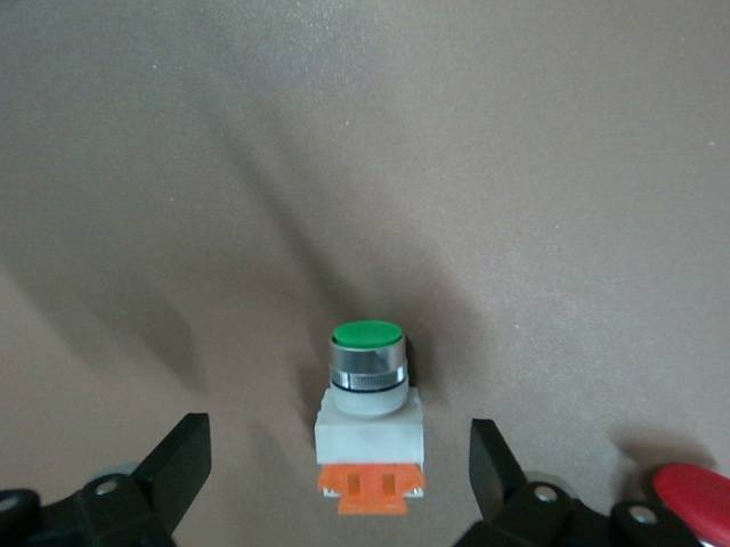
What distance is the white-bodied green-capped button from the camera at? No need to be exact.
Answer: 144 mm from the camera.
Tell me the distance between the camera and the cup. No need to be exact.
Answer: I can't find the cup in this picture.
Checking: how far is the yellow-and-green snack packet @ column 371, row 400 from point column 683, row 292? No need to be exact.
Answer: This image doesn't seem to have a yellow-and-green snack packet in it.
